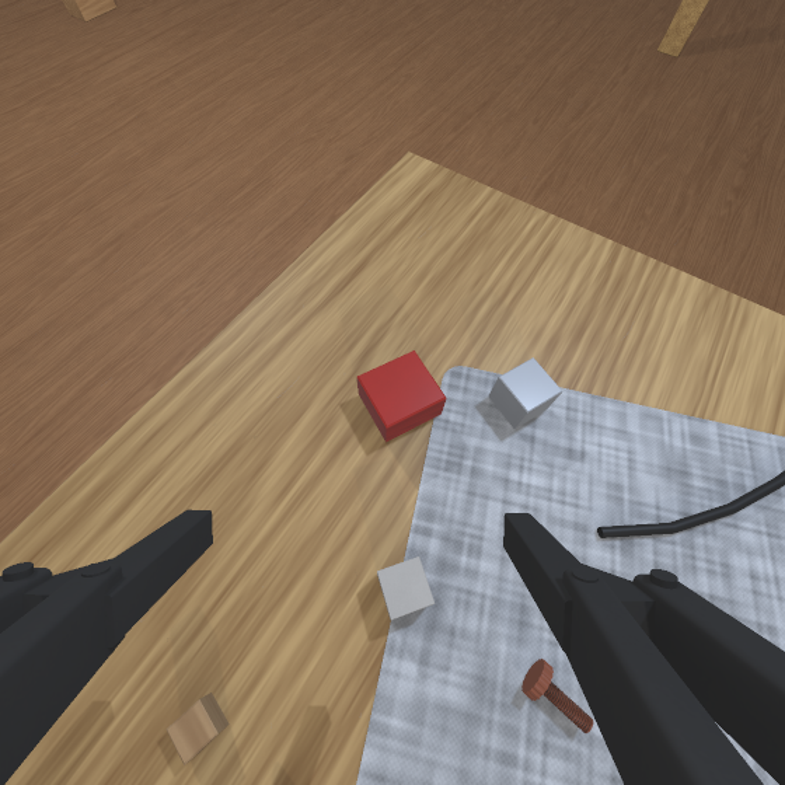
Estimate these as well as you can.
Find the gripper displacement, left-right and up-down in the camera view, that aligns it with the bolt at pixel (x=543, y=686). 8.4 cm right and 11.3 cm down, roughly.
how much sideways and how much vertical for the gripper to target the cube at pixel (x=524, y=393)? Slide 9.4 cm right and 2.5 cm up.
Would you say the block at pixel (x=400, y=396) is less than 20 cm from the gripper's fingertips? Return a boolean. True
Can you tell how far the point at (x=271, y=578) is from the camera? The depth is 23.8 cm.
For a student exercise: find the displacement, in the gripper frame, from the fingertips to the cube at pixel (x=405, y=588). About 1.7 cm right, 7.2 cm down and 9.1 cm forward.
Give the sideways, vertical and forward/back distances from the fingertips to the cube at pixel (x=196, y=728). I'd say 8.2 cm left, 12.5 cm down and 6.3 cm forward.
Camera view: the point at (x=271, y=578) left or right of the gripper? Looks like left.
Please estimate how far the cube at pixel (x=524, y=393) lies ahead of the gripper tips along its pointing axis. 14.8 cm from the fingertips.
